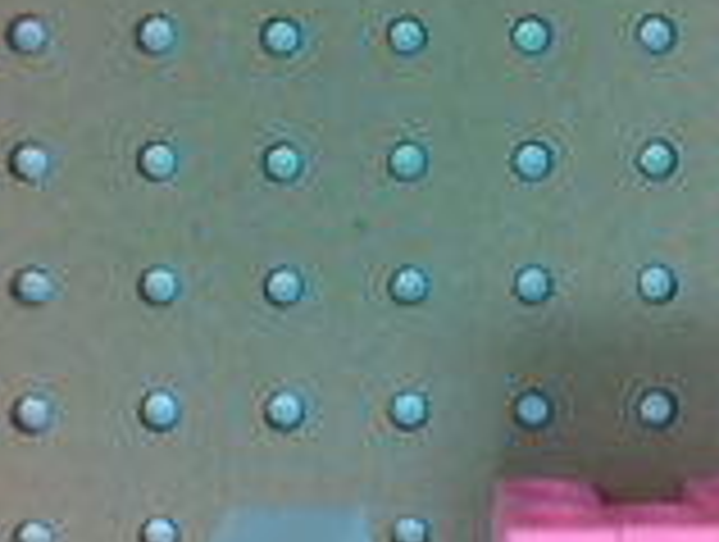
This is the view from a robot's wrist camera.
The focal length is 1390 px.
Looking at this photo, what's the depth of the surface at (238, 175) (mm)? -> 282 millimetres
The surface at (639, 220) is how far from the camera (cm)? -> 28.0 centimetres
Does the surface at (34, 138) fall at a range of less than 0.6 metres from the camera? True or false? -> true
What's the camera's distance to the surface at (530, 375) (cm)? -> 28.3 centimetres
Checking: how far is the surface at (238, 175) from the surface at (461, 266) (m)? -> 0.049 metres
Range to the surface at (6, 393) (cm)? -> 28.7 centimetres
